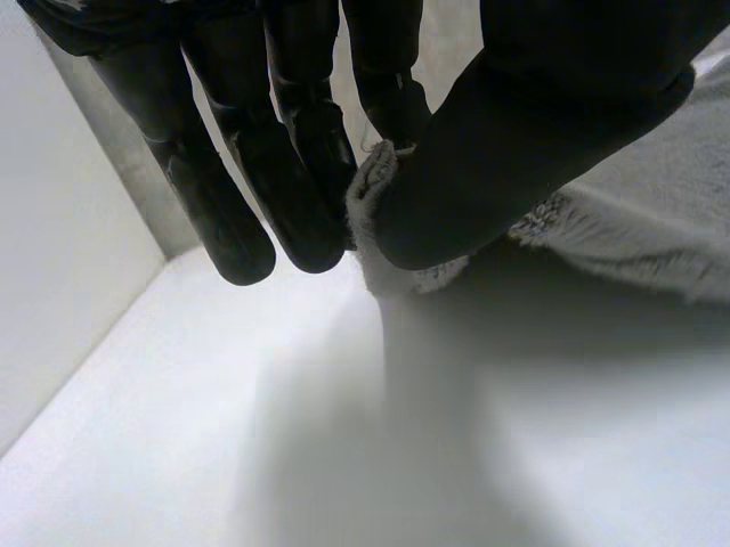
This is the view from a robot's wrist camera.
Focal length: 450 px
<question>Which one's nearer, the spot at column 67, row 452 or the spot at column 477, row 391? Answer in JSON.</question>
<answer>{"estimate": "spot at column 477, row 391"}</answer>
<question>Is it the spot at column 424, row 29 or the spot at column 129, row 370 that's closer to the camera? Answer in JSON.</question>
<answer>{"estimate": "spot at column 129, row 370"}</answer>
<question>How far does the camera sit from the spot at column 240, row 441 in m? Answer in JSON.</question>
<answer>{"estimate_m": 0.239}</answer>
